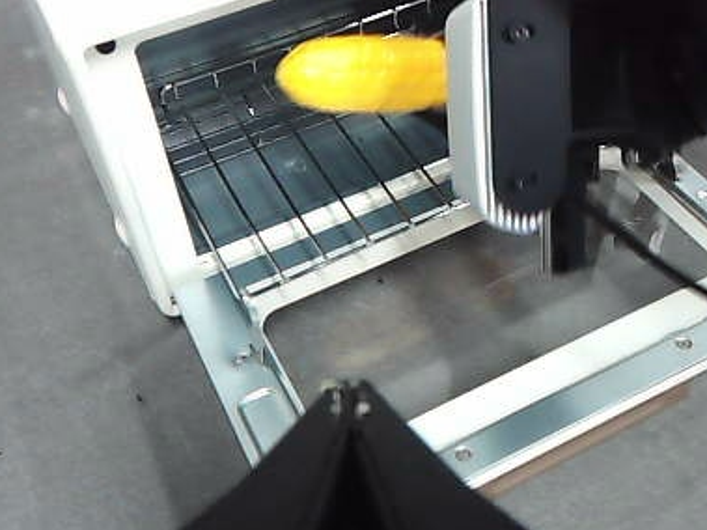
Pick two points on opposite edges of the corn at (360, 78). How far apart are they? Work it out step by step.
Physical size: about 3.1 cm
Edge pixels: (360, 34), (360, 112)
Size in the image = 112 - 34 = 78 px
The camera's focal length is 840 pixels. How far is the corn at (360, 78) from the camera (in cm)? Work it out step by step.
Depth = focal length * physical size / size in the image = 840 * 3.1 / 78 = 33.4 cm
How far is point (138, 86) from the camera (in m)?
0.329
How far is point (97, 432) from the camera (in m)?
0.428
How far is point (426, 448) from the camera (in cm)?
10.4
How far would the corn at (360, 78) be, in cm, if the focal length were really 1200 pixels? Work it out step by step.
Depth = focal length * physical size / size in the image = 1200 * 3.1 / 78 = 47.7 cm
